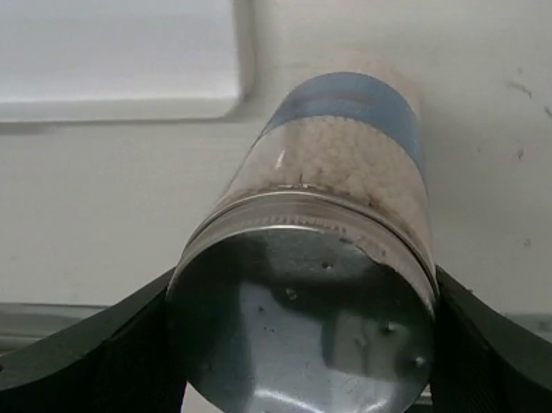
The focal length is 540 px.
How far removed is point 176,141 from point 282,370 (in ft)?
0.736

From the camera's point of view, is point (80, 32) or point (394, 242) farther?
point (80, 32)

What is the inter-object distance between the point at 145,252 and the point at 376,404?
26.3 centimetres

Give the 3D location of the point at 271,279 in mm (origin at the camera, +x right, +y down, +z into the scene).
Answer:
(-1, 14, 107)

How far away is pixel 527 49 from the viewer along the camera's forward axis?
263 mm

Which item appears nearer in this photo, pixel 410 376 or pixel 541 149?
pixel 410 376

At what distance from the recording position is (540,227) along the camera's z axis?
29.9 centimetres

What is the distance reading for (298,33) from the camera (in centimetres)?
28.3

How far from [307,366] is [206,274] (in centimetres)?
2.9

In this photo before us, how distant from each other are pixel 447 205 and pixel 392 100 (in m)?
0.147

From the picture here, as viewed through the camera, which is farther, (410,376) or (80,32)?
(80,32)

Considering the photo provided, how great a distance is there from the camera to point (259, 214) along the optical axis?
10.8 centimetres

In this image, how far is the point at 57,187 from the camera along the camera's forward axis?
349 mm

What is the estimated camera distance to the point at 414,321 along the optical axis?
105 millimetres

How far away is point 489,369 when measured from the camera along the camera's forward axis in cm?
8.2

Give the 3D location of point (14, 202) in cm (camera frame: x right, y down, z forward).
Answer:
(-16.4, -0.2, 36.0)

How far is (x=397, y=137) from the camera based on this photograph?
15.1 centimetres

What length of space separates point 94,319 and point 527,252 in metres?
0.272

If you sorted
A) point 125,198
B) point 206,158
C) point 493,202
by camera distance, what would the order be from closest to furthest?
point 493,202, point 206,158, point 125,198

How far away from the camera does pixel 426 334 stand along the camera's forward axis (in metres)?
0.106

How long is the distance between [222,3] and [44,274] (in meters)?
0.219

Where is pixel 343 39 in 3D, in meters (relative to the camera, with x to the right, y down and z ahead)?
(0.035, -0.087, 0.279)

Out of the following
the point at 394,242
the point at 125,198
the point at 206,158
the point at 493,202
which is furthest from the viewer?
the point at 125,198
